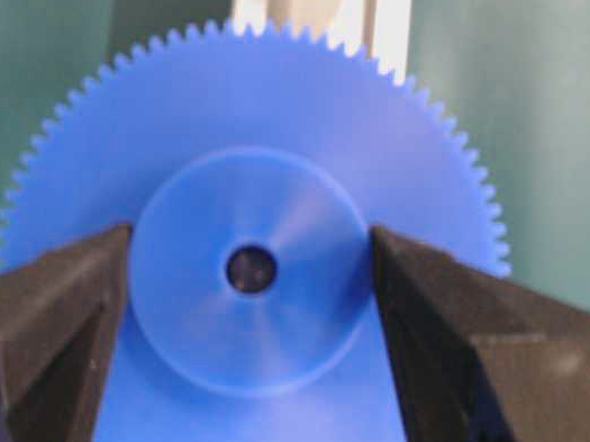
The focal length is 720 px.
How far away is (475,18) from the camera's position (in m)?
0.215

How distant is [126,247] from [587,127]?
14.8cm

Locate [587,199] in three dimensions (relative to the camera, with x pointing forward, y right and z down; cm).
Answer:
(21.9, 8.8, -0.6)

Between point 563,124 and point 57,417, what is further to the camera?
point 563,124

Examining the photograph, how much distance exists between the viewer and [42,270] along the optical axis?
11.6 cm

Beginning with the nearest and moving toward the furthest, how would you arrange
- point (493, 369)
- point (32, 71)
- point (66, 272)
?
1. point (493, 369)
2. point (66, 272)
3. point (32, 71)

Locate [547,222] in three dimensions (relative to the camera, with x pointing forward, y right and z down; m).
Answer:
(0.220, 0.077, 0.000)

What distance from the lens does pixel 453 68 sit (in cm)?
21.5

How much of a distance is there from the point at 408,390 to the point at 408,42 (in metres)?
0.123

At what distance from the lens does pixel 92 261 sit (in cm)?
12.4

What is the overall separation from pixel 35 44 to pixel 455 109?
0.128m

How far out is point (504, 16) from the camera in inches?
8.46

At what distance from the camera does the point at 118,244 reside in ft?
0.441

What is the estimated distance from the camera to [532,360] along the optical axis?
0.086 meters

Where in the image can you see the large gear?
(259, 179)

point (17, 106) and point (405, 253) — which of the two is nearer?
point (405, 253)

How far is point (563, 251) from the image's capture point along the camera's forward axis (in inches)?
8.69
